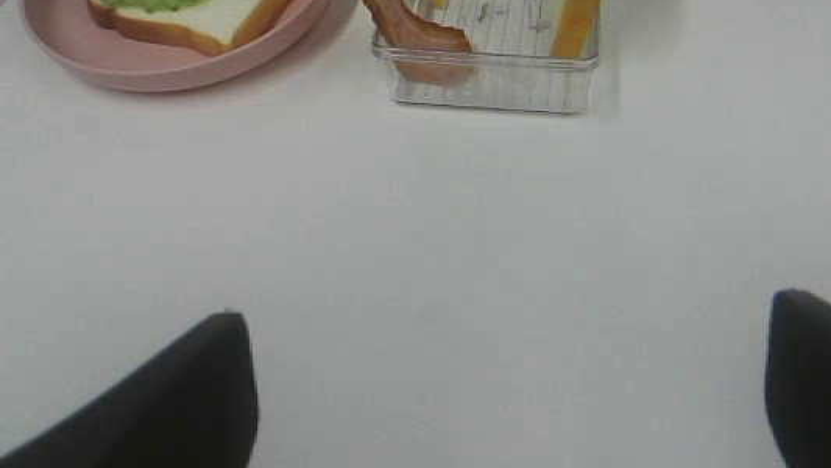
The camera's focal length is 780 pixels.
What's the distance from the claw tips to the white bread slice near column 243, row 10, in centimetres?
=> Approximately 43.8 centimetres
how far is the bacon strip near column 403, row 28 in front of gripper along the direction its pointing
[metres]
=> Approximately 0.355 metres
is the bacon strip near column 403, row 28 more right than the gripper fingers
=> No
